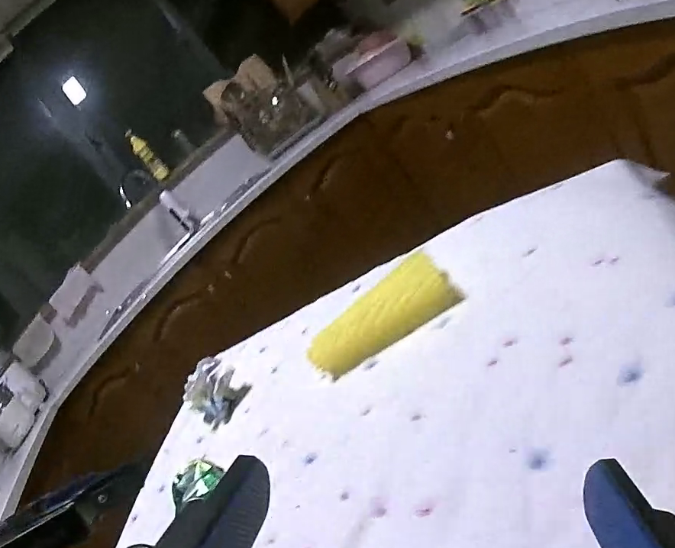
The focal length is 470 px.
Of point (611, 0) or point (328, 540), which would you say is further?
point (611, 0)

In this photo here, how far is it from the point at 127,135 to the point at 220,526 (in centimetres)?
201.4

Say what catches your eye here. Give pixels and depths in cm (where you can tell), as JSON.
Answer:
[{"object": "silver wrapper", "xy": [218, 392], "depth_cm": 54.3}, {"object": "cloth", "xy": [527, 392], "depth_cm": 27.3}, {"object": "green wrapper", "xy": [198, 480]}]

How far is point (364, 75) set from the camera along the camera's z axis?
186.7 centimetres

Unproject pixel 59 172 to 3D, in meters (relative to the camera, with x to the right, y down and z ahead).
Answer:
(-1.280, -0.493, 1.835)

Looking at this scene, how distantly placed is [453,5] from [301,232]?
0.99 meters

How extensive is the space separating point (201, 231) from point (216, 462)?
3.580 feet

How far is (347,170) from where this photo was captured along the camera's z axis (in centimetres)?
154.1

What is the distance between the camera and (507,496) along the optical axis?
22.2 centimetres

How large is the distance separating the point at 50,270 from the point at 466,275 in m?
1.99

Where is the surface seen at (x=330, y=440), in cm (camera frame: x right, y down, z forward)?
(-0.9, 13.8, 37.4)

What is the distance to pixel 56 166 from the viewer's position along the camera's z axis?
1830 mm

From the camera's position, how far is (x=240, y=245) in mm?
1472

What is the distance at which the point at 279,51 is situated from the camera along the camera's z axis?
6.704 feet

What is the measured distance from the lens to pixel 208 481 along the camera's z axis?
0.38 meters

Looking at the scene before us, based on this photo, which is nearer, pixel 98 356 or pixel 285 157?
pixel 98 356

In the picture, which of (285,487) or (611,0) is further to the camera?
(611,0)

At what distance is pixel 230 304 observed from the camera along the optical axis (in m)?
1.47
